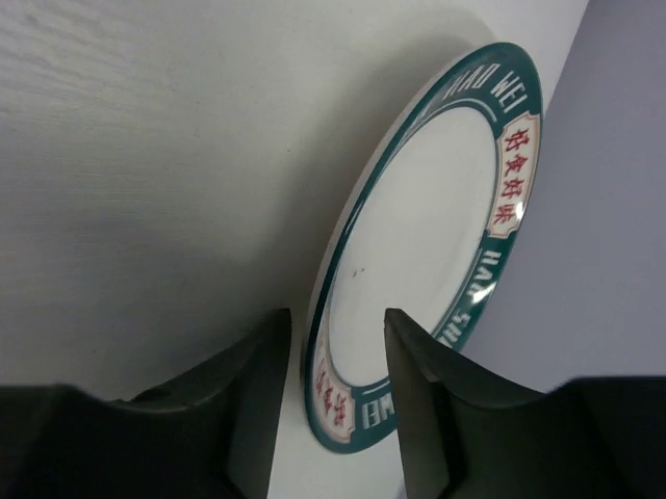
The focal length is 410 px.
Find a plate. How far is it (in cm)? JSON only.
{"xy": [429, 224], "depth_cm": 20.6}
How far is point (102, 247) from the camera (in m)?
0.082
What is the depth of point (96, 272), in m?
0.082
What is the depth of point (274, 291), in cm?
13.1
